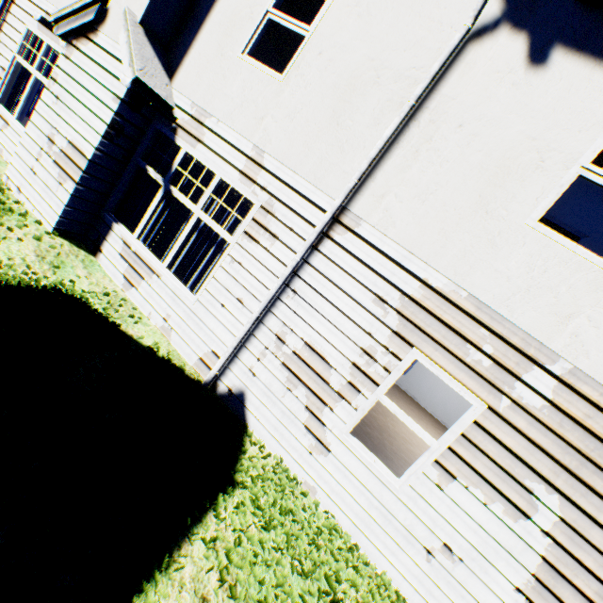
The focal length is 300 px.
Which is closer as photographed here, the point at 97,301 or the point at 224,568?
the point at 224,568

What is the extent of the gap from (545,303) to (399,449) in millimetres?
5592

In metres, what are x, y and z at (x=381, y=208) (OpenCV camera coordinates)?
(1.07, -1.25, 4.07)

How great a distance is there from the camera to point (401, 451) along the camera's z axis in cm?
760

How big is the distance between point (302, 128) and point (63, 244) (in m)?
4.69

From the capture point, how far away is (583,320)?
129 inches

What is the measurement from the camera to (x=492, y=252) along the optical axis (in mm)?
3602

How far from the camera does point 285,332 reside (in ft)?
14.7

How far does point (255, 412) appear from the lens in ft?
15.1

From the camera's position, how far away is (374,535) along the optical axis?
395cm

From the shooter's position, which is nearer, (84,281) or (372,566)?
(372,566)

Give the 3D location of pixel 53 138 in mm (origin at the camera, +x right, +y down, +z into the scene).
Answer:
(-4593, -3007, 5578)

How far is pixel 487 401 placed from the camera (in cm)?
356

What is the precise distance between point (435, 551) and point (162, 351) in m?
4.65

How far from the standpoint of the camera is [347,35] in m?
4.32

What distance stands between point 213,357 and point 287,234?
2314 mm

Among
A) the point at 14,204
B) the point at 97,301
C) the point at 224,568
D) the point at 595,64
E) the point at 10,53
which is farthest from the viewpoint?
the point at 10,53

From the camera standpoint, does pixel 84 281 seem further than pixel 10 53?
No

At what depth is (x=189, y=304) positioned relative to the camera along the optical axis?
511 cm

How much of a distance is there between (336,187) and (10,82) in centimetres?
897

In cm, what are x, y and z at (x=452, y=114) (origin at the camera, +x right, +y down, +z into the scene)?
(191, -236, 380)

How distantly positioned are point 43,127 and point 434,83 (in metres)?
6.84

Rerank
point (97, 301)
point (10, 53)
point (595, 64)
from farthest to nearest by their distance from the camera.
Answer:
1. point (10, 53)
2. point (97, 301)
3. point (595, 64)
